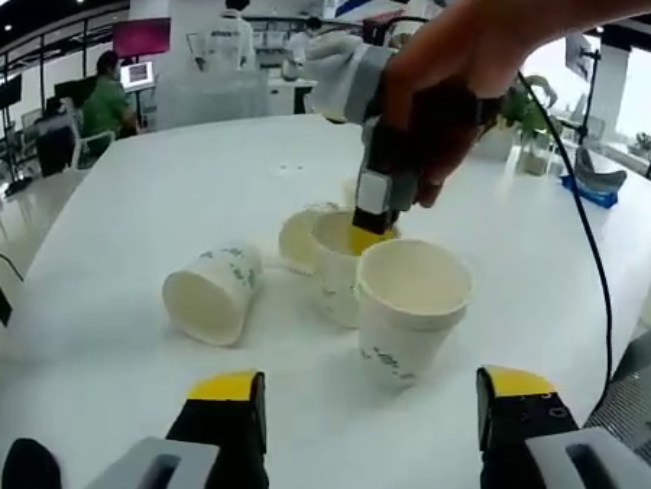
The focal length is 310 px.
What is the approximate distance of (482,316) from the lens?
275 mm

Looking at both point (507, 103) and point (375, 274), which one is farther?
point (507, 103)

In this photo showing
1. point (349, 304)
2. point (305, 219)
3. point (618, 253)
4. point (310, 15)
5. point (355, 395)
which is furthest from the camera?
point (310, 15)

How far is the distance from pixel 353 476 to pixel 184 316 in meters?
0.179

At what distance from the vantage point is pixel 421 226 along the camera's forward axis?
42.5cm

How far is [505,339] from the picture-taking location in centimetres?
24.7

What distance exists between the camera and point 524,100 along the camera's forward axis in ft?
2.026

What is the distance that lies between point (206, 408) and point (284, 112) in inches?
112.72

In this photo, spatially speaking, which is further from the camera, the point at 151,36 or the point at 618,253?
the point at 151,36

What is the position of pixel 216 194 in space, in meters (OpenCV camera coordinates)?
(-0.187, -0.082, 0.494)

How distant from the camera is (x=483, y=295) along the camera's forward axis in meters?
0.300

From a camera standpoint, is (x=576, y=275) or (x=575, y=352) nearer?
(x=575, y=352)

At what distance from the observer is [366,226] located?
0.244 metres

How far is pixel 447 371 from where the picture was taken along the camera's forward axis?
0.224 meters

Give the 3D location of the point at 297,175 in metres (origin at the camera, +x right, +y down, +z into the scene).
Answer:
(-0.055, -0.129, 0.570)

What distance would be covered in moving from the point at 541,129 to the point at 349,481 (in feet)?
2.877

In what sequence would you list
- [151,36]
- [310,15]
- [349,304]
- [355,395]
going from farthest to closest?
[310,15], [151,36], [349,304], [355,395]

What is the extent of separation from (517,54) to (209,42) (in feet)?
7.495

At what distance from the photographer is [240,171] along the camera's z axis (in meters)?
0.582

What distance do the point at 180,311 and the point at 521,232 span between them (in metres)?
0.478

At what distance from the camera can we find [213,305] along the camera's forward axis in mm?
226

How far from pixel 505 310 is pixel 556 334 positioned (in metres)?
0.065

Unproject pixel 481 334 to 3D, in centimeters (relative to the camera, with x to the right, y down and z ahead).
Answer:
(14.4, 8.8, 25.4)
